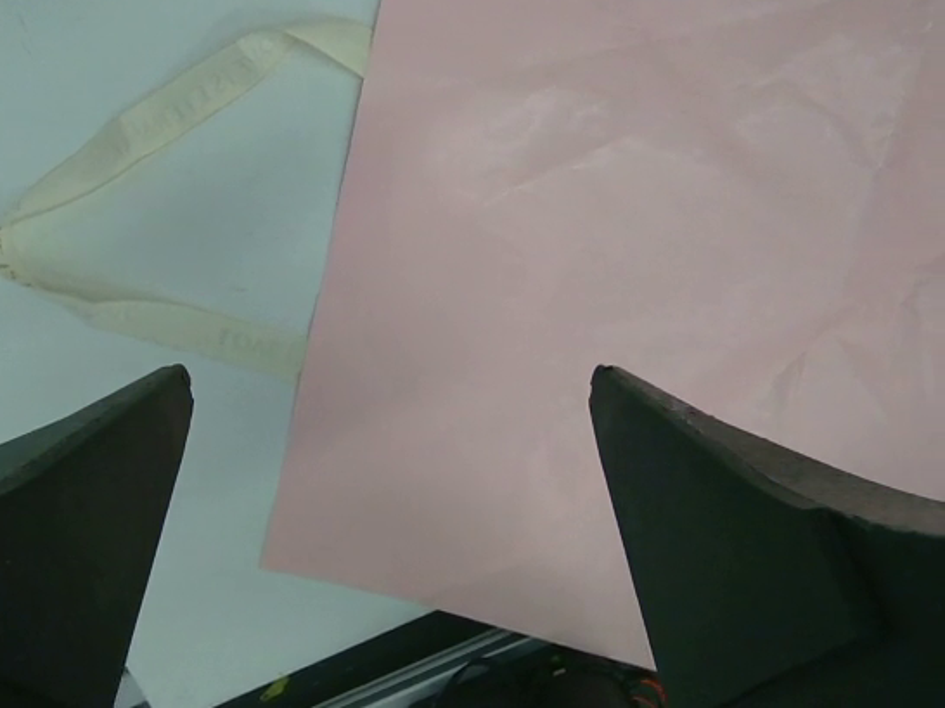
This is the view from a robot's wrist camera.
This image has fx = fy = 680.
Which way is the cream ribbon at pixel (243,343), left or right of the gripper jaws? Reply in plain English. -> Relative to my fingers, the cream ribbon at pixel (243,343) is on my left.
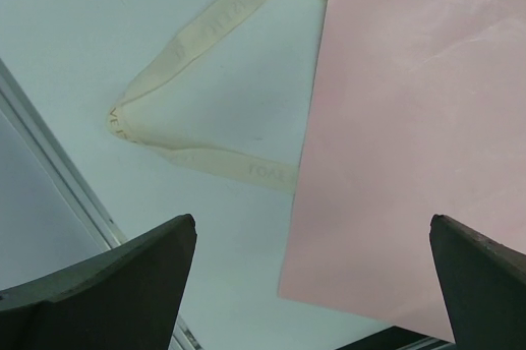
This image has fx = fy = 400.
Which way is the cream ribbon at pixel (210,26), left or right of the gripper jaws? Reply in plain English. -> Relative to my fingers, the cream ribbon at pixel (210,26) is on my left.
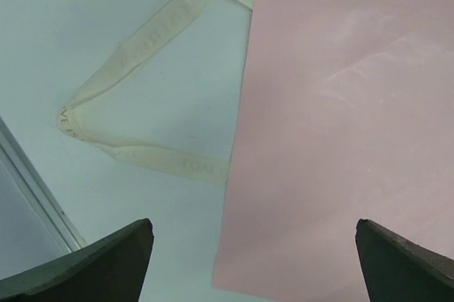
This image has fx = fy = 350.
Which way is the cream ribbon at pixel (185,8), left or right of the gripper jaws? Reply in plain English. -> Relative to my fingers, the cream ribbon at pixel (185,8) is on my left.
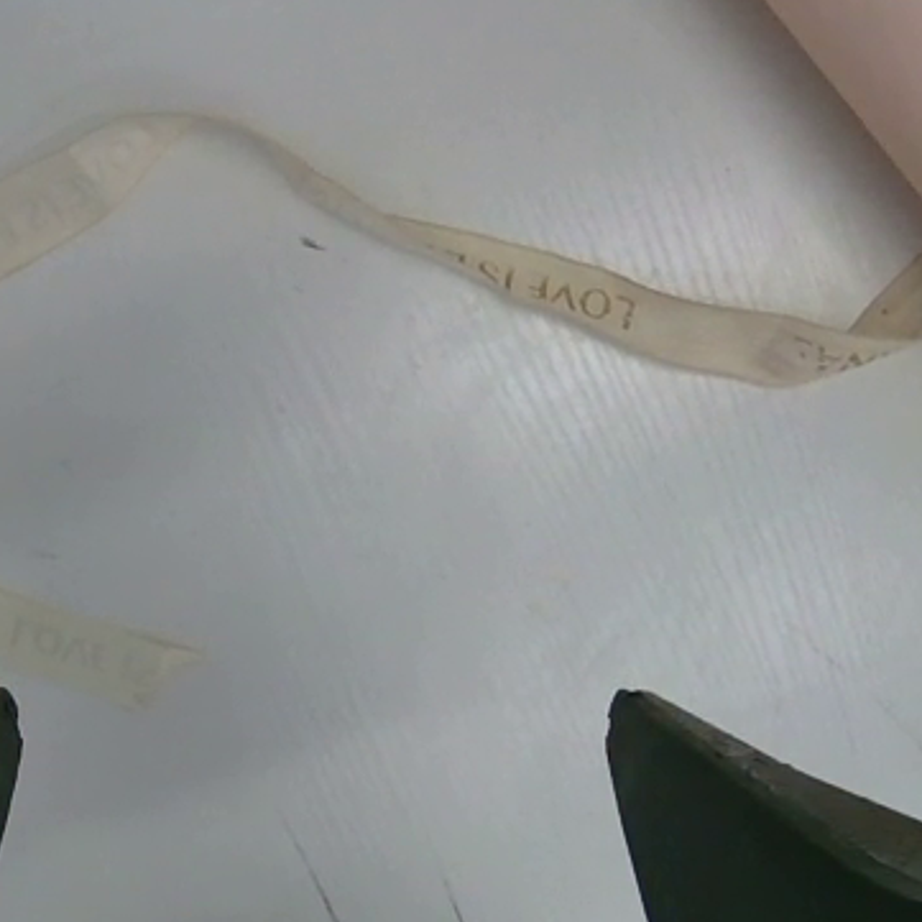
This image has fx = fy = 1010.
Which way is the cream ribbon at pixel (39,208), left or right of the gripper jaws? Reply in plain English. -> Relative to my fingers, the cream ribbon at pixel (39,208) is on my left.
